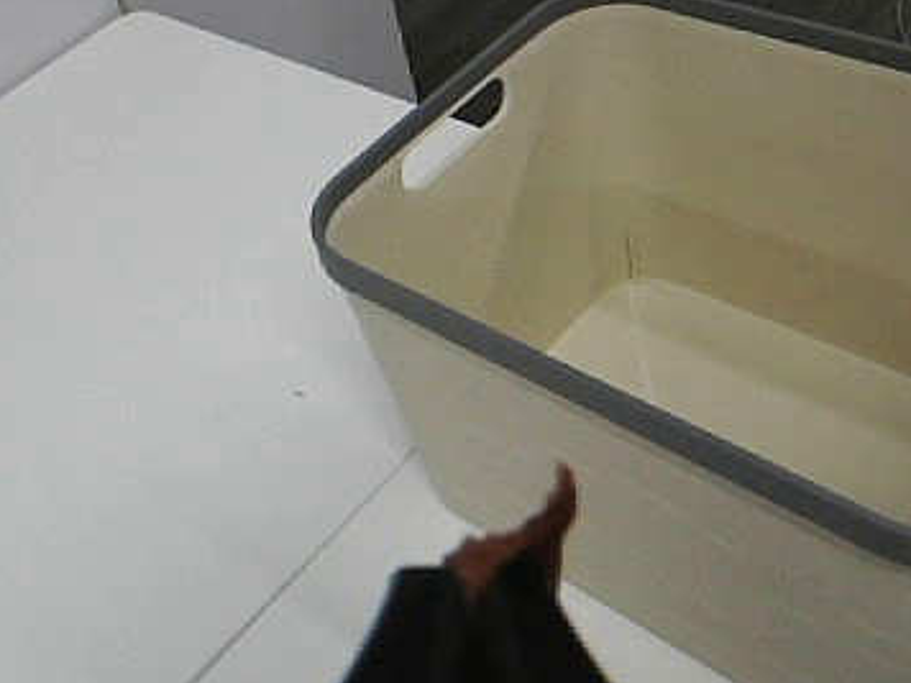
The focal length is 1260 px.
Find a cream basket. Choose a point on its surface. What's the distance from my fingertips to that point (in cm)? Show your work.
Where the fingertips would meet: pixel (459, 656), depth ≈ 12.1 cm
Cream basket: pixel (671, 438), depth ≈ 47.4 cm
Ahead = object depth - fingertip depth = 47.4 - 12.1 = 35.3 cm
Right of the fingertips ≈ 7.9 cm
Down from the fingertips ≈ 1.1 cm
Distance = √(ahead² + right² + down²) = √(35.3² + 7.9² + 1.1²) = 36.2 cm
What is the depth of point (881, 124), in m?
0.63
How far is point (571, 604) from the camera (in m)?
0.67
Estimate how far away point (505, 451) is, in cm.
60.0
